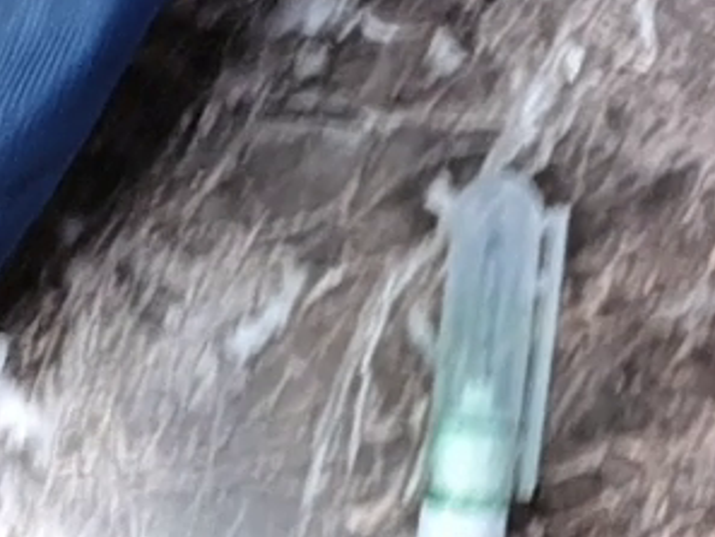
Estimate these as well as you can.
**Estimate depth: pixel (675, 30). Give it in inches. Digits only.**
4.4

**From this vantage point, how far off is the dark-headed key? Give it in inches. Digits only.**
Not in this picture.

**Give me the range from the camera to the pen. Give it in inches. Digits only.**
4.1

